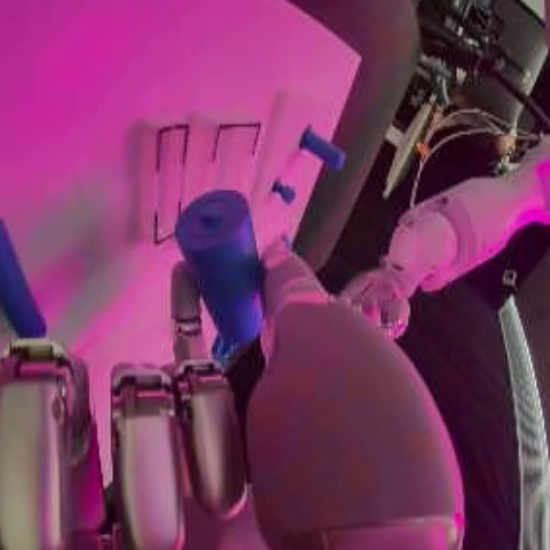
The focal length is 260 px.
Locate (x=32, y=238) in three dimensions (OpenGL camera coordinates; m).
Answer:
(-0.104, 0.019, -0.083)

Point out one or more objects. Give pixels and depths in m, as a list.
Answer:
- small blue peg (284, 191): 0.243 m

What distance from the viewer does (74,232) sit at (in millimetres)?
103

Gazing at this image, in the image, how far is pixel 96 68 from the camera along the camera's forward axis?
8.0cm

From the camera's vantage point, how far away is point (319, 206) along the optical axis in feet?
1.496

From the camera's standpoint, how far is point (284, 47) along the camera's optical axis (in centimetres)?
17.1

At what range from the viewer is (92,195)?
0.105 metres

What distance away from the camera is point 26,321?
0.257 feet

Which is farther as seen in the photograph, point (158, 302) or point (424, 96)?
point (424, 96)

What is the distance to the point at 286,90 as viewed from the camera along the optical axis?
7.83 inches

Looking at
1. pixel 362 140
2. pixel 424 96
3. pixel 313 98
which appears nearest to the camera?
pixel 313 98

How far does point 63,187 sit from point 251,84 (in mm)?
128

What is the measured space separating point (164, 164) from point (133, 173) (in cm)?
1.8

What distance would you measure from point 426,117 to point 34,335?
1748 millimetres

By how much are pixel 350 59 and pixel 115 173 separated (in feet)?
0.890

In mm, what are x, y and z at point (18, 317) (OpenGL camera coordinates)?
(-106, -9, -74)

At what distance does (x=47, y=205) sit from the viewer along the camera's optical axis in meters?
0.086

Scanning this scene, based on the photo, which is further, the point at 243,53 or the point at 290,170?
the point at 290,170
